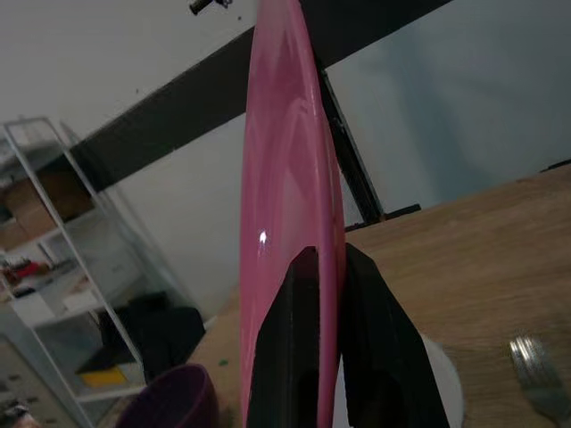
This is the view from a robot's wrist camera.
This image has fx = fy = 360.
The fork @ (535, 361) has a depth from the camera of 249 millimetres.
The camera's distance to pixel (63, 280) comes out to 1443 millimetres.
The camera is separated from pixel (246, 318) by 208 millimetres.
The distance from the fork @ (535, 361) to pixel (245, 361) is 204 millimetres.
Pixel (517, 375) is more remote from the camera than pixel (245, 361) by 52 millimetres.
Taking pixel (500, 355) as the reference, pixel (476, 318) is farther away by 43 millimetres.
Measured from the camera, pixel (566, 275) is 310 millimetres away.
